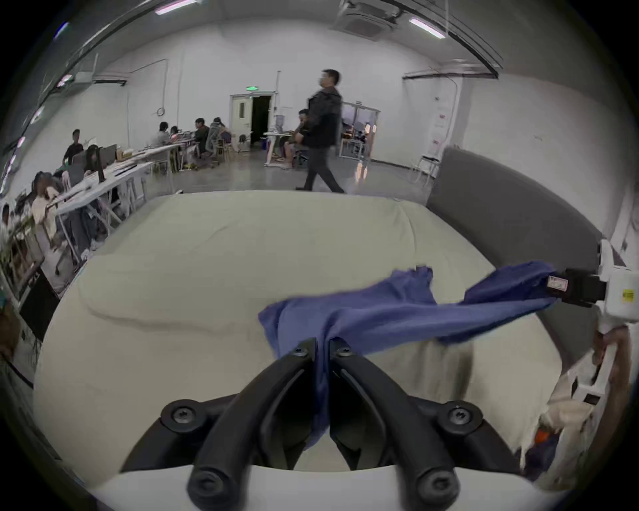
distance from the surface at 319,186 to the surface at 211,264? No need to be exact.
Approximately 271 cm.
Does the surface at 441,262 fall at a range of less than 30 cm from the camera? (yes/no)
No.
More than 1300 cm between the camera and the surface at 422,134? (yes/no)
No.
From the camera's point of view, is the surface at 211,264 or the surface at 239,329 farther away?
The surface at 211,264.
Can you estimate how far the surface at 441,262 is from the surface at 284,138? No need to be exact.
Approximately 406 cm.
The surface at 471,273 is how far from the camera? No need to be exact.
Approximately 65 cm.
